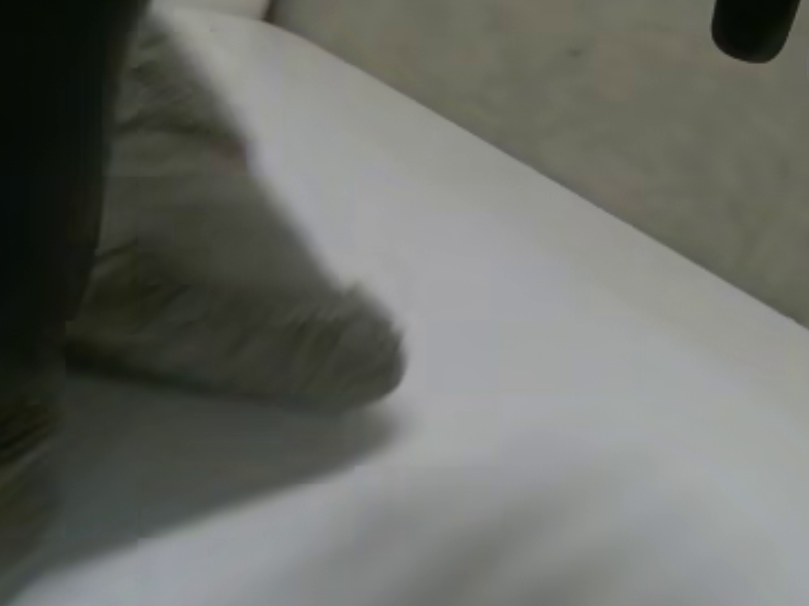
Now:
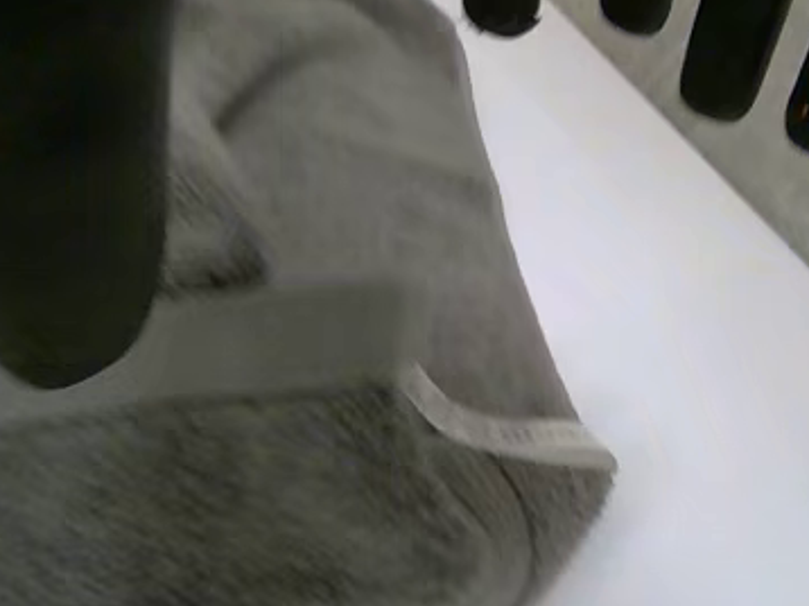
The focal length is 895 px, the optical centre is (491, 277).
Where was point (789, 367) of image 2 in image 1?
out of view
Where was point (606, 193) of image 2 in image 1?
[770, 412]
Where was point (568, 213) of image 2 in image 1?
[745, 448]
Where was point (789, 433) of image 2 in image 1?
out of view
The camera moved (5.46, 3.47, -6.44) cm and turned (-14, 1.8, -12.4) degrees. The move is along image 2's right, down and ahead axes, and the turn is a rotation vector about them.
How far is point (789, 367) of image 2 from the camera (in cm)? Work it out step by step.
In image 1: out of view, so can't triangulate
Depth by eye ≈ 51.6 cm
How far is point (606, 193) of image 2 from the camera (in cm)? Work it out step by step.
In image 1: (770, 412)
Lens distortion: small
Without the rotation = (770, 412) rotated by (14, -1.8, 12.4) degrees = (725, 246)
Shift in x = 725 - 606 = 119 px
Pixels from centre = 725 - 491 = 234 px
Depth = (focal length · move right - pixels from centre · move ahead) / shift = (895 · 5.46 - 234 · (-6.44)) / 119 = (4886.7 - (-1506.96)) / 119 = 6393.66 / 119 = 53.7 cm
